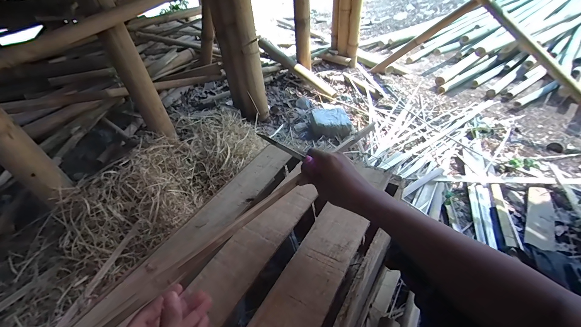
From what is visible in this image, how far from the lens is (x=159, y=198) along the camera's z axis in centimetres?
90.2

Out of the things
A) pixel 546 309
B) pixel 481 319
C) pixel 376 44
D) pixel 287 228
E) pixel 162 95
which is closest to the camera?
pixel 546 309

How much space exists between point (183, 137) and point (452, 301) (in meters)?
1.293

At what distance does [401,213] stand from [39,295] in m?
1.061

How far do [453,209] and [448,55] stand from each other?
1816 millimetres

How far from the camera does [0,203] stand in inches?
42.68

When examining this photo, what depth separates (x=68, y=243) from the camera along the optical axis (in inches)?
32.25

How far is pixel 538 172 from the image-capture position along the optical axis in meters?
1.102

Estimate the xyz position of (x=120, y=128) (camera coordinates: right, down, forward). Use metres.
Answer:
(-0.885, -0.182, 1.333)

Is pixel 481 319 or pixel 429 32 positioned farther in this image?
pixel 429 32

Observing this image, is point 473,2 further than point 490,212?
Yes

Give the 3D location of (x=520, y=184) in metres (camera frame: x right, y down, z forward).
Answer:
(0.953, 0.086, 1.062)

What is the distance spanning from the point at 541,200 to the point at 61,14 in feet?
10.366

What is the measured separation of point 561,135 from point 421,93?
0.736 metres

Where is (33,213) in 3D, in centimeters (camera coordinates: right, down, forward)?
(-110.9, 21.7, 110.1)

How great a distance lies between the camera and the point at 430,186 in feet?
3.405

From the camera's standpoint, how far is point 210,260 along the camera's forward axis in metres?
0.458

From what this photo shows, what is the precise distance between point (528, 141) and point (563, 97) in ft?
1.597

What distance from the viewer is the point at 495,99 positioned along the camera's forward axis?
1605mm

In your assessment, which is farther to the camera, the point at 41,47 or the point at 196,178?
the point at 196,178

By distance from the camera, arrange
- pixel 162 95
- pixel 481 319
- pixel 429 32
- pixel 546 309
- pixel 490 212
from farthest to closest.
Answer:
pixel 162 95 → pixel 429 32 → pixel 490 212 → pixel 481 319 → pixel 546 309

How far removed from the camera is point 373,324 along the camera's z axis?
693mm

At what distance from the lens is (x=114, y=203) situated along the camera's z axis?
35.22 inches
